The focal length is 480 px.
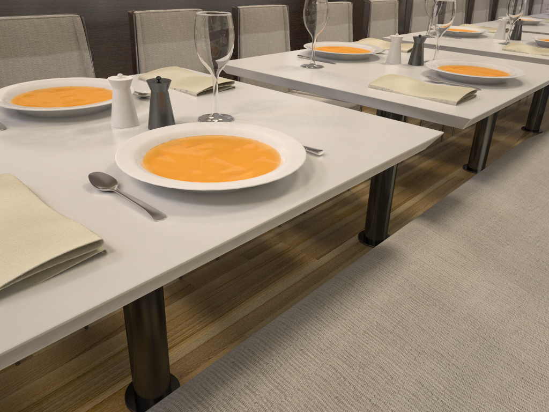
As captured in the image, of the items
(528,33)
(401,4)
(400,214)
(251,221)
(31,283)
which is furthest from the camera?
(401,4)

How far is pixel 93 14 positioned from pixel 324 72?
1803 millimetres

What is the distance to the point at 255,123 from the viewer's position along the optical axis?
1.07 metres

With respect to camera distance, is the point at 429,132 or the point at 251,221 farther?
the point at 429,132

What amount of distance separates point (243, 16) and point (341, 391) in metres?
1.92

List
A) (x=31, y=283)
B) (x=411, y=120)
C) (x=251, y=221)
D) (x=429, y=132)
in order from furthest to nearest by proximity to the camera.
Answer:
1. (x=411, y=120)
2. (x=429, y=132)
3. (x=251, y=221)
4. (x=31, y=283)

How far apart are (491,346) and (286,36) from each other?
1.98 metres

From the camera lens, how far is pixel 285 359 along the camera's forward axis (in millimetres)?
763

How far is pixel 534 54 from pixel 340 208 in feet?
3.66

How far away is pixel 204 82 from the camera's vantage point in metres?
1.32

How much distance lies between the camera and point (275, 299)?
1.70 meters

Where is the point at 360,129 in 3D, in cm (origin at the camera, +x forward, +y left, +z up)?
(105, -19, 13)

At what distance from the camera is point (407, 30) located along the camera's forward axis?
11.4 ft

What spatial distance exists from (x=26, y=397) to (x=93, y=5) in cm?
223

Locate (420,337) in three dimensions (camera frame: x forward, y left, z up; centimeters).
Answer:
(86, -26, -27)

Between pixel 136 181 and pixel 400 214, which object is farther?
pixel 400 214

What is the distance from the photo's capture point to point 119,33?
2.94 m

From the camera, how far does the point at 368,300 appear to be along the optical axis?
0.91 metres

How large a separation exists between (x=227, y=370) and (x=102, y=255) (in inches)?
11.3

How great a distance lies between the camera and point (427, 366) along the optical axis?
811 millimetres

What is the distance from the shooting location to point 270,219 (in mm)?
666

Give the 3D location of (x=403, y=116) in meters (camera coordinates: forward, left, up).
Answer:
(1.84, -0.50, 0.27)

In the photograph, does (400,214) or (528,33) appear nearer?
(400,214)
